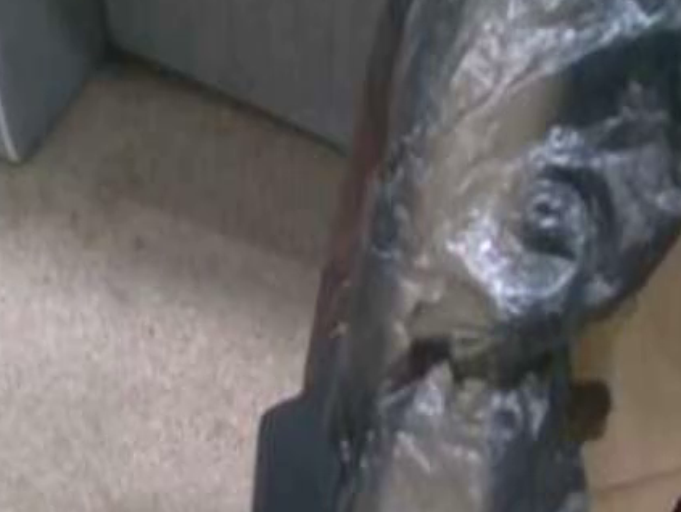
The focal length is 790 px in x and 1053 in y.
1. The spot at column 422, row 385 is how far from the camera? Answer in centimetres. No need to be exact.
10 cm.
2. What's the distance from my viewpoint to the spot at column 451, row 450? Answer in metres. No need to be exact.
0.10 m.
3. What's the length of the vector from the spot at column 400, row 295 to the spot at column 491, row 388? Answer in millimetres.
15 mm.
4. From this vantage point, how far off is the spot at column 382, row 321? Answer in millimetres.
107 mm.
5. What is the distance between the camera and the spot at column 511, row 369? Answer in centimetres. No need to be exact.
10 cm.
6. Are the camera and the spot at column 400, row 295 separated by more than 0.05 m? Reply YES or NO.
YES.
